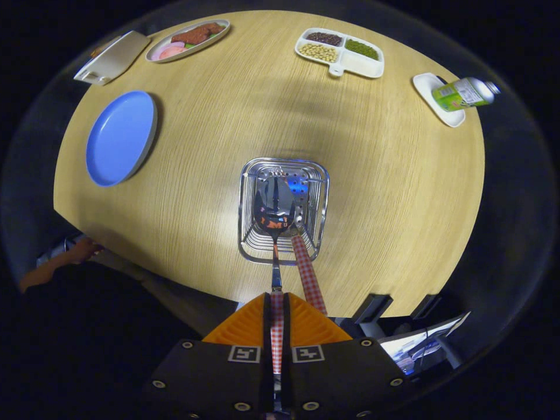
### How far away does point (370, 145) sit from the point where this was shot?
9.2 in.

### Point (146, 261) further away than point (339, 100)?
Yes.

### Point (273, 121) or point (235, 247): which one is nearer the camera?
Point (273, 121).

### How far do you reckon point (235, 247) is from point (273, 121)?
8.4 in.

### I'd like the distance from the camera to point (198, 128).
9.6 in.

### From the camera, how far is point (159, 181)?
10.3 in.

